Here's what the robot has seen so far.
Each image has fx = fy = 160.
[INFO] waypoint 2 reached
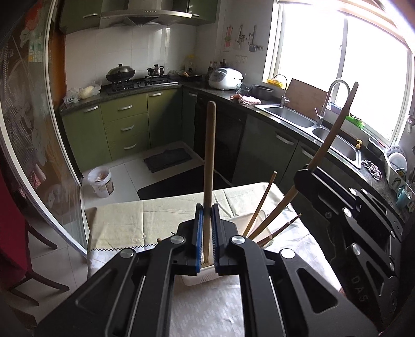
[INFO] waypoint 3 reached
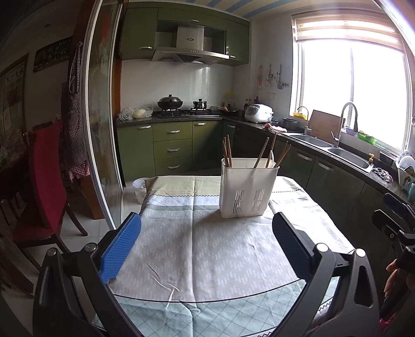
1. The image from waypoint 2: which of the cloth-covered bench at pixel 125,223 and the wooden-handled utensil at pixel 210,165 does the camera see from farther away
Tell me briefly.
The cloth-covered bench is further.
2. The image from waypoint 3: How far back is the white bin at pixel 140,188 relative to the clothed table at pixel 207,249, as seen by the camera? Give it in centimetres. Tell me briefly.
That's about 115.7 cm.
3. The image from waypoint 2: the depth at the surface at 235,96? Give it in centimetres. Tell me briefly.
The camera is 104.1 cm from the surface at 235,96.
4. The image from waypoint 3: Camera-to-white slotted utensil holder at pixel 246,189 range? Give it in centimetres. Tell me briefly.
Depth: 39.2 cm.
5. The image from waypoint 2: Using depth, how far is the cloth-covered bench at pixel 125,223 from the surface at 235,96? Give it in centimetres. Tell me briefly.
Estimated: 103.7 cm.
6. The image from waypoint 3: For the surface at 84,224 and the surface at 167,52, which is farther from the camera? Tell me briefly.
Farther: the surface at 167,52
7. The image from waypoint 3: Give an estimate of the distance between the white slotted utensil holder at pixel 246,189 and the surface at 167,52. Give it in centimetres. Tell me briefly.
I get 186.6 cm.
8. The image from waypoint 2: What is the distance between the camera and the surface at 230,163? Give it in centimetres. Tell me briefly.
135.8 cm, roughly.
